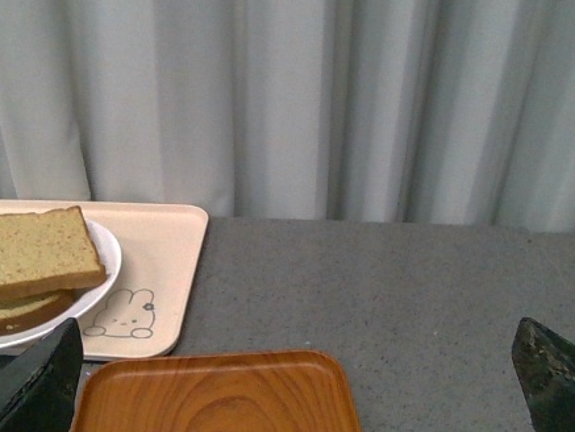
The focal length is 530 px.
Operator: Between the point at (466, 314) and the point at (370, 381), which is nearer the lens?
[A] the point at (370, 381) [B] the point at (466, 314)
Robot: A
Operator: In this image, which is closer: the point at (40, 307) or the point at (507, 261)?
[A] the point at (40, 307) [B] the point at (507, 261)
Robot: A
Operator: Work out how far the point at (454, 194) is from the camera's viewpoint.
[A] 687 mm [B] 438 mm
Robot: A
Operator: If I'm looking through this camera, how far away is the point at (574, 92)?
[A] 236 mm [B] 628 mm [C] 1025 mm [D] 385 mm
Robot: B
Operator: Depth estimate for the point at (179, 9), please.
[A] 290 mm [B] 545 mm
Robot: B
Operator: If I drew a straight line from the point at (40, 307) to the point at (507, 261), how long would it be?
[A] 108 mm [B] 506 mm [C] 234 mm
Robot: B
